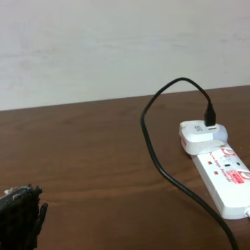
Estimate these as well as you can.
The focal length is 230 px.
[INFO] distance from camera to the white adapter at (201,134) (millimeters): 342
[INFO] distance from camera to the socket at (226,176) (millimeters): 300
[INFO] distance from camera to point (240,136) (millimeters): 423
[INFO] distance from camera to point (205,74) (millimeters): 613
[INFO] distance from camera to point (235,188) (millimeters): 281
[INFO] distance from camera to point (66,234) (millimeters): 286
